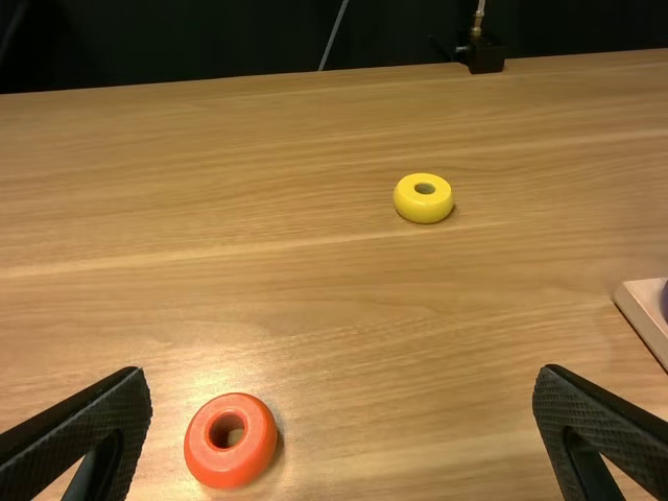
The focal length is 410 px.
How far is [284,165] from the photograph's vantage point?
1.292 feet

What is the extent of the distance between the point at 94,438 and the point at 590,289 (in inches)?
11.54

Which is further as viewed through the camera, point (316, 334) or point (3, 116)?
point (3, 116)

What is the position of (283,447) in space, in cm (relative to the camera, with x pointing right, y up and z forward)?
(-2.7, -9.9, 20.2)

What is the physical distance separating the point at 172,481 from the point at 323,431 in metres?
0.075

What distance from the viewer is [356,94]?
1.668ft

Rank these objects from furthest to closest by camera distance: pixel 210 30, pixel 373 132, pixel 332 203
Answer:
pixel 210 30
pixel 373 132
pixel 332 203

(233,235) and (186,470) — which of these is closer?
(186,470)

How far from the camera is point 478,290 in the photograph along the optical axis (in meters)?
0.273

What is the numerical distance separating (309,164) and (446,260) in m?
0.170

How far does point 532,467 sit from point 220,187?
1.018ft

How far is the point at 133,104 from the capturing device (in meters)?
0.507

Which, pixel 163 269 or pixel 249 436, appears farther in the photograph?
pixel 163 269

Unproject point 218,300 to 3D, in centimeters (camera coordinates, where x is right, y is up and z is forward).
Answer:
(-7.9, -3.4, 27.3)

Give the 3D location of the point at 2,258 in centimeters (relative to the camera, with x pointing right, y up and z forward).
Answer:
(-25.5, -0.7, 30.8)

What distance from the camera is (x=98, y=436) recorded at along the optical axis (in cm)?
6.5

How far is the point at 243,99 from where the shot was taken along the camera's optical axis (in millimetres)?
506

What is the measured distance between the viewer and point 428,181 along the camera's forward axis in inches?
13.16

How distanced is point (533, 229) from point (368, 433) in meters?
0.208

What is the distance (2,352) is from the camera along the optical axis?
9.70 inches

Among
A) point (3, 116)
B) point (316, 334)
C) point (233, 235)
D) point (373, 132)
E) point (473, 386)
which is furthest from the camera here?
point (3, 116)

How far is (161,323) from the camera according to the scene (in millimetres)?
260

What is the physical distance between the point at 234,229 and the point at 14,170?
0.257 metres
